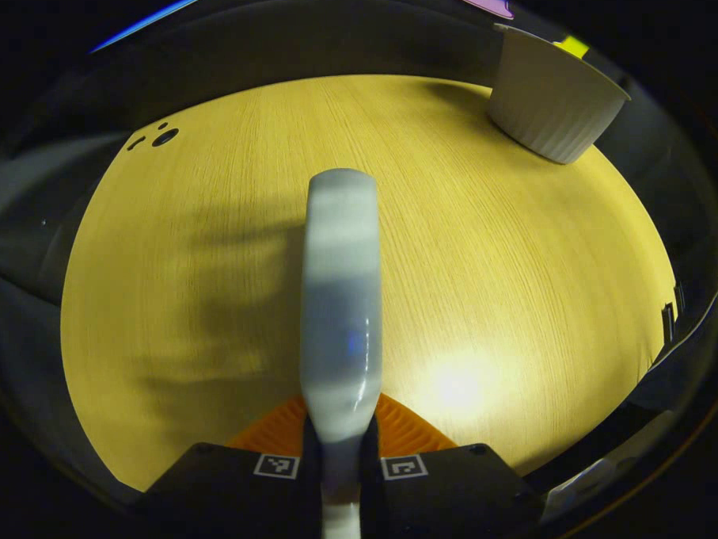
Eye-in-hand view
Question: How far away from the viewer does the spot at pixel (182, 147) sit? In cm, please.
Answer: 24

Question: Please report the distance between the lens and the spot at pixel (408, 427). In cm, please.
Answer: 9

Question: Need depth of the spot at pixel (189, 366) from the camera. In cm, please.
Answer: 15

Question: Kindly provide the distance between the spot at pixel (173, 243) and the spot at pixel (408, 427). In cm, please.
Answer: 25

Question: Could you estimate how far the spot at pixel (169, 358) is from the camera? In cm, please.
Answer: 15

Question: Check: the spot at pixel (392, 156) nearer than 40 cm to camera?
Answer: yes

